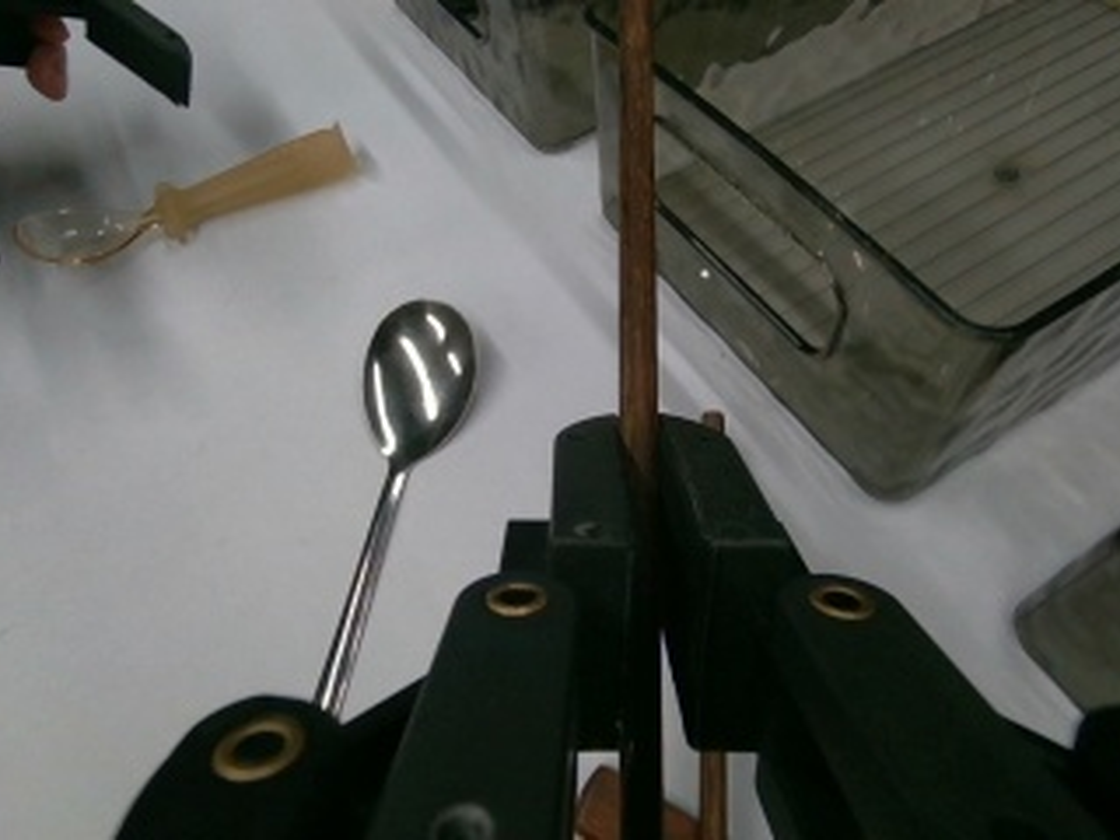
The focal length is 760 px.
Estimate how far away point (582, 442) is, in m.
0.095
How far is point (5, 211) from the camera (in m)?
0.320
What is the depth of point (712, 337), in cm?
24.6
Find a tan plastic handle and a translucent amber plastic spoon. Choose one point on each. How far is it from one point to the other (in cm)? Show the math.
Tan plastic handle: at (309, 162), depth ≈ 29.6 cm
Translucent amber plastic spoon: at (71, 236), depth ≈ 30.5 cm
Offset across the image ≈ 10.3 cm
Depth offset = 30.5 - 29.6 = 0.9 cm
Straight-line distance = sqrt(offset across the image^2 + depth offset^2) = sqrt(10.3^2 + 0.9^2) = 10.3 cm
